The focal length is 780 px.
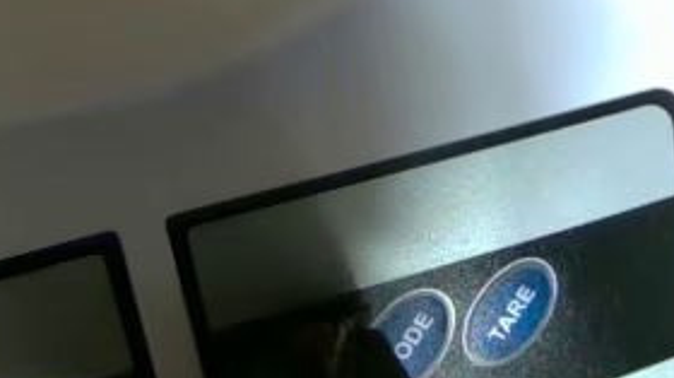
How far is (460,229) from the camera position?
98mm

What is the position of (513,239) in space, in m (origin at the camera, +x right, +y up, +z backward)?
(0.022, -0.006, -0.100)

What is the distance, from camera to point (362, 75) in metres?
0.090

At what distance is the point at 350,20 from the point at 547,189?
34 millimetres

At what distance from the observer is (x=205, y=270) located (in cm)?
9.1

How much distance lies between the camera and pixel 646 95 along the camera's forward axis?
0.331 ft

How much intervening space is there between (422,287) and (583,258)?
0.023 metres

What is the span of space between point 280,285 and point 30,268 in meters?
0.028

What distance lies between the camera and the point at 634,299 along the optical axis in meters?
0.108

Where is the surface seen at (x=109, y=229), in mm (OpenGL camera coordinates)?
(-25, -4, -87)

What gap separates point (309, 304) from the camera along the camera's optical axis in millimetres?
95

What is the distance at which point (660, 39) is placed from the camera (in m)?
0.100

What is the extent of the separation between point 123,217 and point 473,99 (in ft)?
0.141

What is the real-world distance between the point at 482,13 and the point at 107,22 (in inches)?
1.71

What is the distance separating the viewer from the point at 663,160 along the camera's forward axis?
0.104 meters

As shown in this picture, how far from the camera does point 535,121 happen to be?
3.83 inches

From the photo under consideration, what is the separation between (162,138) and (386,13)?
0.029 m

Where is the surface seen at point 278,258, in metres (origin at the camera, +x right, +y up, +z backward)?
(-0.007, -0.008, -0.093)
